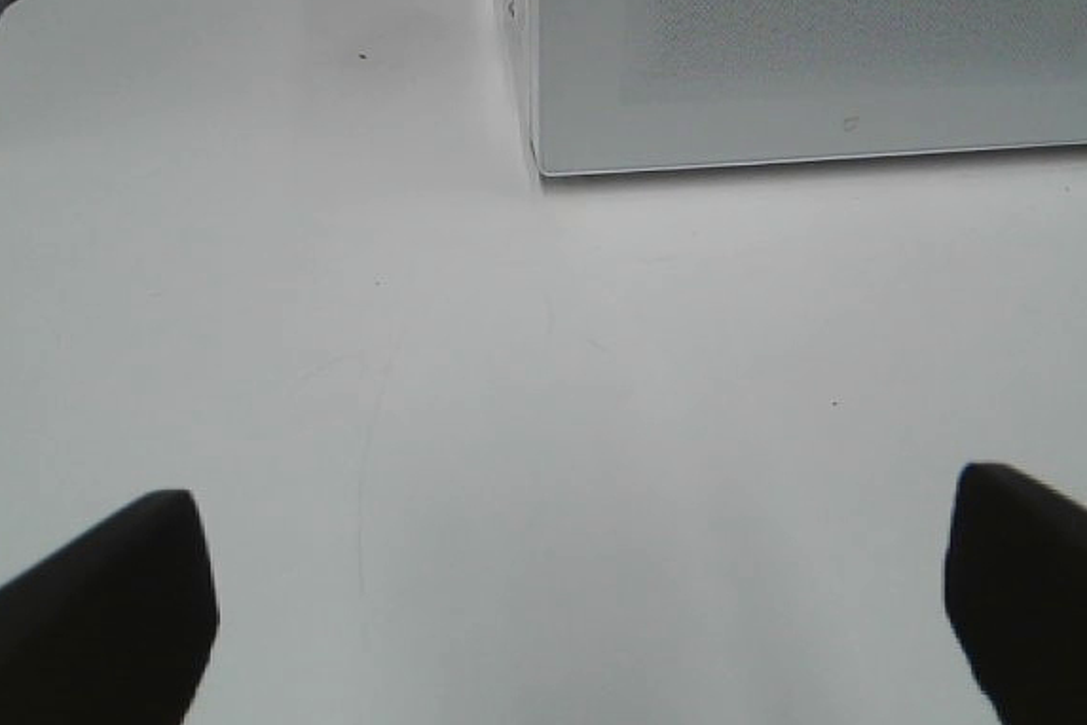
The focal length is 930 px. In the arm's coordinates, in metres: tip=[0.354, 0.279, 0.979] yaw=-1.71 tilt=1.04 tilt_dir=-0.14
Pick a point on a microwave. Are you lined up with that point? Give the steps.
Microwave: pixel (676, 46)
Going straight down, the gripper lands: below the image
Offset right in the image ≈ 0.051 m
Offset up in the image ≈ 0.361 m
Image right, in the arm's axes = (cos(yaw), sin(yaw)) = (cos(-1.71), sin(-1.71)) = (-0.139, -0.990)
Image up, in the arm's axes = (-sin(yaw), cos(yaw)) = (0.990, -0.139)
Move = offset right * image right + offset up * image up = 0.051 * (-0.139, -0.990) + 0.361 * (0.990, -0.139) = (0.350, -0.101) m
New position = tip + move = (0.354, 0.279) + (0.350, -0.101) = (0.704, 0.178) m
Length of the move = sqrt(0.350^2 + (-0.101)^2) = 0.364 m
Lined up (within 0.02 m)? 0.364 >= 0.02, so no
